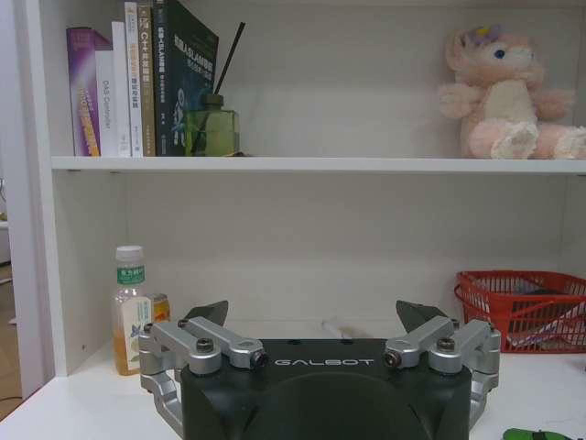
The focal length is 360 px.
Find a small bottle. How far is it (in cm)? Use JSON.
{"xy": [133, 306], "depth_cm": 56.4}
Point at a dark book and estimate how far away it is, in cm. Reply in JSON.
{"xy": [186, 46], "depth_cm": 62.1}
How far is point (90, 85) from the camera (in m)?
0.57
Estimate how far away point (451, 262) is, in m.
0.80
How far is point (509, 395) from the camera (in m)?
0.53
